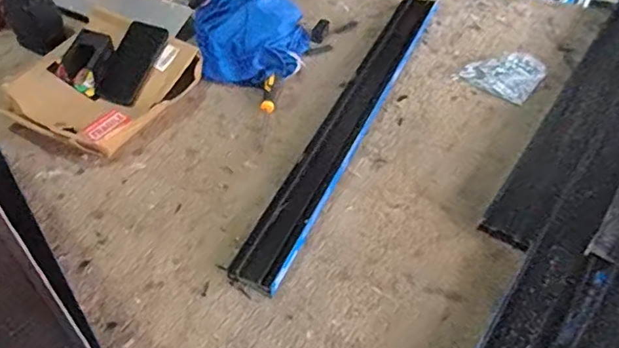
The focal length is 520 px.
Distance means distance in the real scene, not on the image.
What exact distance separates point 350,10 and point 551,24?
0.379 meters

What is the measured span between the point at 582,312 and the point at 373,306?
9.33 inches

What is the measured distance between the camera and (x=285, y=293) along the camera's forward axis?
2.220 ft

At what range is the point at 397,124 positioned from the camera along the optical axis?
0.917m

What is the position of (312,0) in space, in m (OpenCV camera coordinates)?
(-0.002, -0.370, 1.171)

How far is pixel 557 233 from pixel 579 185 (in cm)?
10.2

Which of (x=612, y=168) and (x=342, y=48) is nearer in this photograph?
(x=612, y=168)

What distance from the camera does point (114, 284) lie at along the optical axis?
0.660 m

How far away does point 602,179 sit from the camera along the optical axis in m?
0.821

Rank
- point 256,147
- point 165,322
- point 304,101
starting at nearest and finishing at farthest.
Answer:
1. point 165,322
2. point 256,147
3. point 304,101

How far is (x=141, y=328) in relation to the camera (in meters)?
0.623

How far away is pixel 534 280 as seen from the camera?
686mm

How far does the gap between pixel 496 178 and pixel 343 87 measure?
298 millimetres

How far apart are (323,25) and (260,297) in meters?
0.624

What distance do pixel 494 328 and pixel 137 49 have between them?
708 millimetres

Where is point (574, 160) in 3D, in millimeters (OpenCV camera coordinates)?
(378, -16, 850)

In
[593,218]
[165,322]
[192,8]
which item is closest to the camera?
[165,322]

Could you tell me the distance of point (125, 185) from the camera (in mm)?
777

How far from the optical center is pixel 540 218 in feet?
2.514

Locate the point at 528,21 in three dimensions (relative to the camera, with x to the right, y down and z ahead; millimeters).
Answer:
(412, -291, 1133)

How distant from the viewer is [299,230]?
71.7 cm

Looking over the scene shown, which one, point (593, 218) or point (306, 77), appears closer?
point (593, 218)

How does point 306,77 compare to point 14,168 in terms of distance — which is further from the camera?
point 306,77
